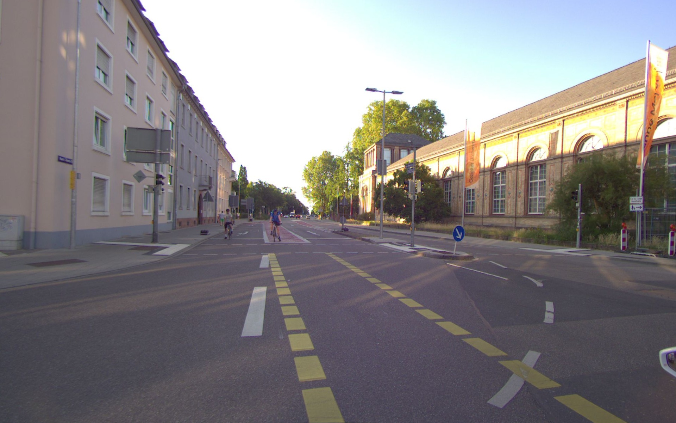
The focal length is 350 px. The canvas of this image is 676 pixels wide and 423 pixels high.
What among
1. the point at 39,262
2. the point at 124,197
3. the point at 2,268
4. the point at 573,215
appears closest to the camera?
the point at 2,268

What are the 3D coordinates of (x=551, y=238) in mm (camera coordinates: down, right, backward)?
(1430, 13162, -21602)

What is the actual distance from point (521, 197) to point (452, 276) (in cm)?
2772

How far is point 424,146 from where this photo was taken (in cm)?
5981

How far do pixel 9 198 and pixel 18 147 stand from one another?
5.37ft

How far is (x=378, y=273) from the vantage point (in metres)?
8.47

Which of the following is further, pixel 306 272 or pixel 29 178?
pixel 29 178

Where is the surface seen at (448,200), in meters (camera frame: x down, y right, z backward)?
(-1.64, 13.89, -44.54)

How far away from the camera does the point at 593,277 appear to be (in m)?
8.81

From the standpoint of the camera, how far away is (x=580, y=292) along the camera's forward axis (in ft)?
22.7

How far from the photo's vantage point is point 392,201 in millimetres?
42819

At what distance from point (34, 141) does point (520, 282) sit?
15.0 metres

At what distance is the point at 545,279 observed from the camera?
328 inches

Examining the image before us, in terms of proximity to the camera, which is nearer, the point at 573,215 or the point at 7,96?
the point at 7,96

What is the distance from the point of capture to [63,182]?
484 inches

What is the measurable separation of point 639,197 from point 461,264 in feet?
54.7

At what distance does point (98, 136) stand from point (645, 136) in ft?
87.8

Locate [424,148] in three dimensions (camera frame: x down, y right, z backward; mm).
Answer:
(-10330, 13774, -56803)

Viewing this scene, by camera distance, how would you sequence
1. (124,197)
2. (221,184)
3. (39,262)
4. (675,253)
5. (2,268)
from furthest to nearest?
(221,184) > (124,197) > (675,253) > (39,262) > (2,268)

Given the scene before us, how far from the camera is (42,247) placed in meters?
11.1

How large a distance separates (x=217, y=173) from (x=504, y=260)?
156 ft

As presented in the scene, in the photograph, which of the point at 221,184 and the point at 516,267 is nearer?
the point at 516,267

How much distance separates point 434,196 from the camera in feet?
133
